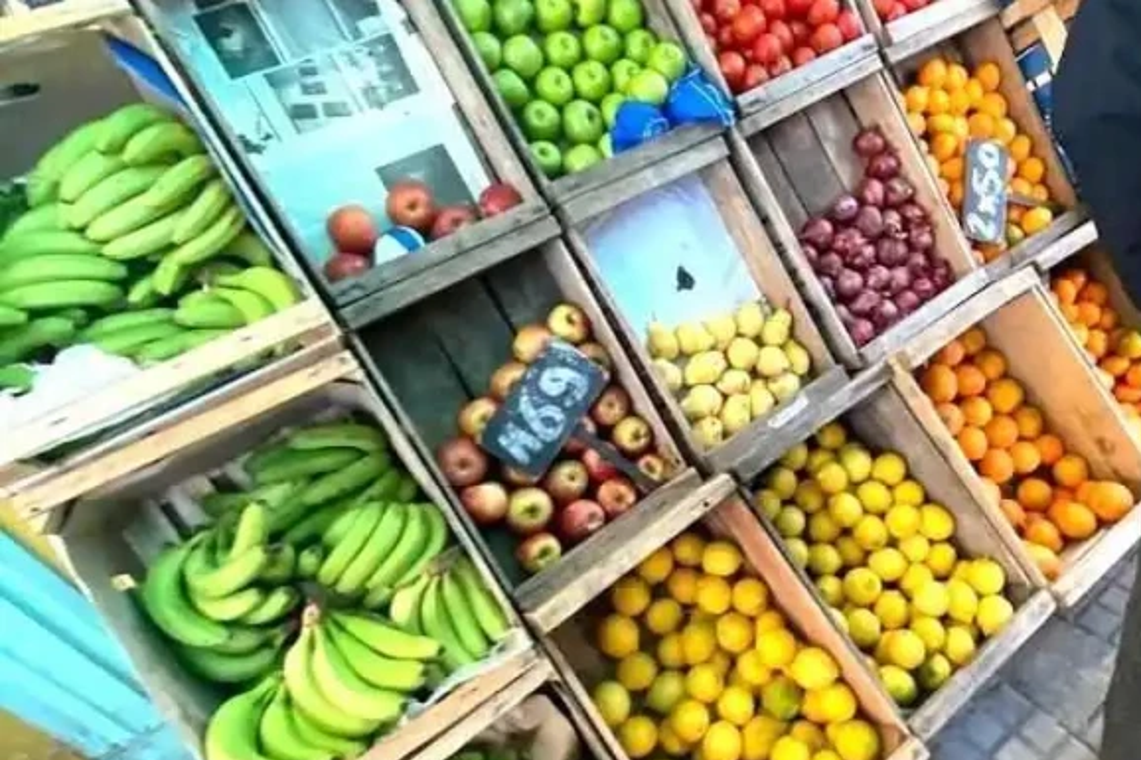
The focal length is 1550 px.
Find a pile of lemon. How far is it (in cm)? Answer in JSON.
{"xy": [883, 559], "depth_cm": 237.9}
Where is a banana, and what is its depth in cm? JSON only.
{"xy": [314, 693], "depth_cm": 178.7}
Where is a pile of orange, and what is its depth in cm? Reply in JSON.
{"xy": [1019, 451], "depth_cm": 259.8}
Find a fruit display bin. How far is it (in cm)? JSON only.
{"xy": [466, 370], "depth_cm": 216.1}
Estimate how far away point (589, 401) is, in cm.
203.9
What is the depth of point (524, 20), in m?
2.179
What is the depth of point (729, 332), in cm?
232.5
